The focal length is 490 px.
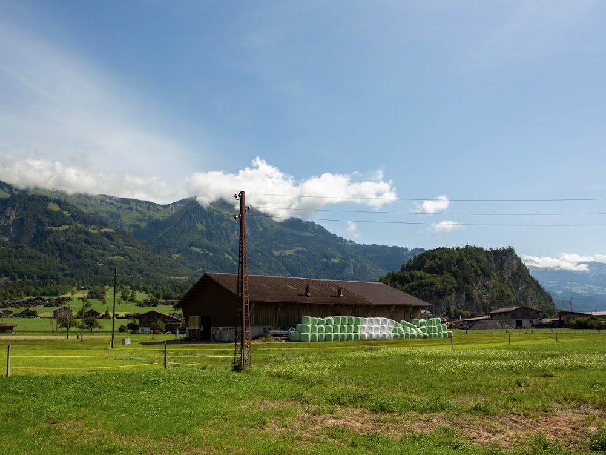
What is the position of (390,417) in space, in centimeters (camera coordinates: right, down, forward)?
(315, 693, 1784)

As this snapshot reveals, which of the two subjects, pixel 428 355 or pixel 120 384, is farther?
pixel 428 355

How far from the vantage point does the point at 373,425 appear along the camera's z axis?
55.2ft

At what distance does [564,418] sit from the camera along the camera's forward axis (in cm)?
1773

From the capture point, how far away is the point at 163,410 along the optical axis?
17.7m

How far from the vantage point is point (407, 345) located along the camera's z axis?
6302 cm

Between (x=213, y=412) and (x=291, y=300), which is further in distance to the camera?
(x=291, y=300)

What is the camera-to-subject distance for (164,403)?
18.8 metres

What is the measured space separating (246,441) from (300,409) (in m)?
5.22

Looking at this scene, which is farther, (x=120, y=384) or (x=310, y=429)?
(x=120, y=384)

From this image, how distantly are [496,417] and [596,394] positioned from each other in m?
6.17

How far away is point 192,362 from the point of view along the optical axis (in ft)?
121

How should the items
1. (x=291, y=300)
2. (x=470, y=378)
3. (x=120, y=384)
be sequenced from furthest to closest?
(x=291, y=300) → (x=470, y=378) → (x=120, y=384)

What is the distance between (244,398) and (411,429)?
7.69 m

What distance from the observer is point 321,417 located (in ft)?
59.6

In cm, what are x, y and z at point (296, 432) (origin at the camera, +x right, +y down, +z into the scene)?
(-22, 671, 1582)

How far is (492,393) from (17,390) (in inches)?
813

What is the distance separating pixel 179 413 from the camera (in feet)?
56.7

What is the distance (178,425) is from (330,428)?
5.02 meters

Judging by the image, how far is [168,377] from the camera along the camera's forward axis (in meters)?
25.3

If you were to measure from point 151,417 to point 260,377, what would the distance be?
11.7 meters

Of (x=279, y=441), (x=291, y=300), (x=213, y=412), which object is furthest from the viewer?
(x=291, y=300)

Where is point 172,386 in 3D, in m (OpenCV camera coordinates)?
(-6.23, 7.62, 22.64)
